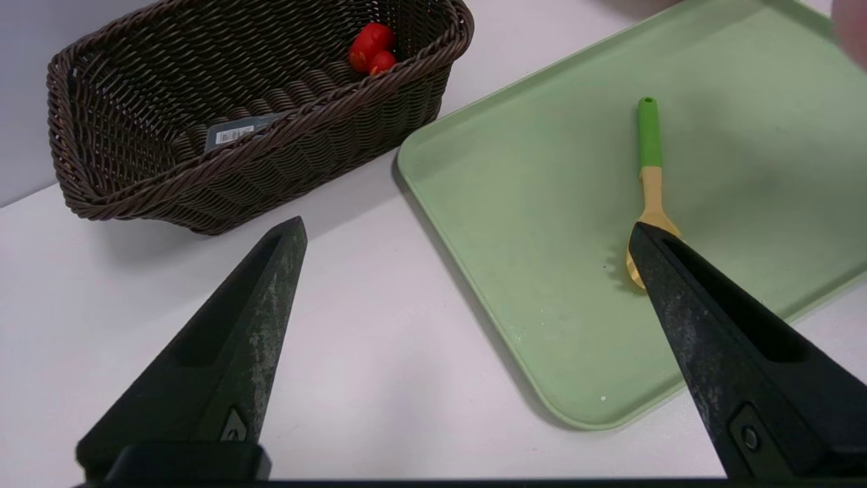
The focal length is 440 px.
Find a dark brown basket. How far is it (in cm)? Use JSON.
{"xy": [200, 63], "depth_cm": 39.1}
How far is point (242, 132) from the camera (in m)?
0.373
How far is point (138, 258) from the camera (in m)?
0.370
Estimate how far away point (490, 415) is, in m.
0.267
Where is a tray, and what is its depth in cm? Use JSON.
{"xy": [519, 170], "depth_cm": 35.0}
